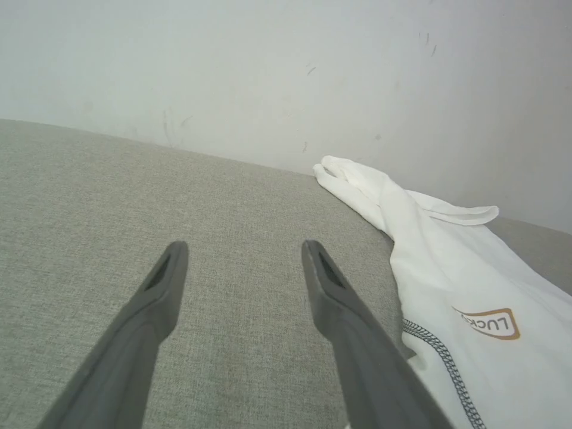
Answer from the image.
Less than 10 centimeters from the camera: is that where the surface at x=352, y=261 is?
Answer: Nope
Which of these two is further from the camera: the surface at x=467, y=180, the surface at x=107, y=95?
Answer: surface at x=467, y=180
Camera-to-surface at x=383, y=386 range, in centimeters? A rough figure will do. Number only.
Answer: 6
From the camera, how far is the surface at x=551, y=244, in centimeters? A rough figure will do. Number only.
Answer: 44
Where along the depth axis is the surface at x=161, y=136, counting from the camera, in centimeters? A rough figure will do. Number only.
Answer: 54
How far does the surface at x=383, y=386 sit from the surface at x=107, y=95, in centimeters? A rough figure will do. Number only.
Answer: 60
